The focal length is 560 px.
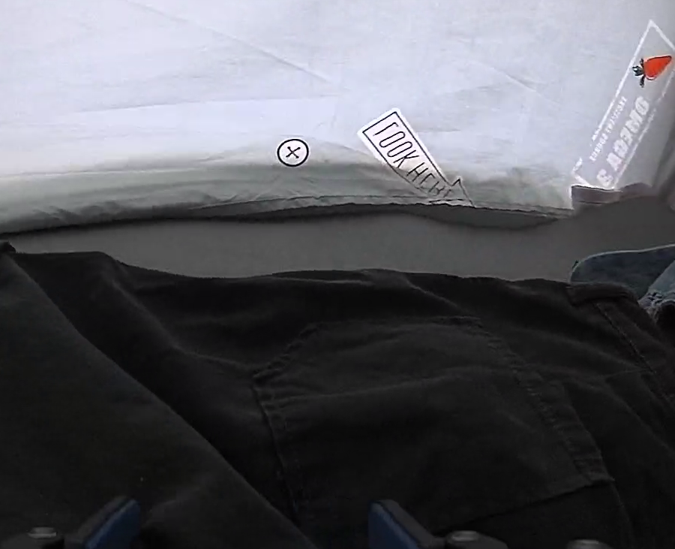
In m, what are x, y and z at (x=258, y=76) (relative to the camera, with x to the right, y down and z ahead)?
(-0.059, -0.161, 0.430)

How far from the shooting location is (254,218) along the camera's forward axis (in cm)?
47.6

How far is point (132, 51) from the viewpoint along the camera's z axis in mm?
369

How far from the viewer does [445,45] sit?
0.468 meters

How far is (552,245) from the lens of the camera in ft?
1.835

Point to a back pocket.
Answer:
(421, 407)

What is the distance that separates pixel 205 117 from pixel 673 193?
0.561 metres

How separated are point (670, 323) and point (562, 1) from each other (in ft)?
1.097

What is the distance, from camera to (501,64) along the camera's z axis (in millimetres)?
501

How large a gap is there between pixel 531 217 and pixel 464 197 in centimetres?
9.1

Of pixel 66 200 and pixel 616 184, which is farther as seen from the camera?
pixel 616 184

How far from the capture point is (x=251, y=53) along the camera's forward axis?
413 mm

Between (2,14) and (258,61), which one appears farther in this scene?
(258,61)

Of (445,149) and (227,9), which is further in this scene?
(445,149)

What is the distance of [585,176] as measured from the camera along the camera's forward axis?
2.040ft

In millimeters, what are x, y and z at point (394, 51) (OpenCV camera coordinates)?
(53, -194, 458)

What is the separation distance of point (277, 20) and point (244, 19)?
0.025m

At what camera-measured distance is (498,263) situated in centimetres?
50.1
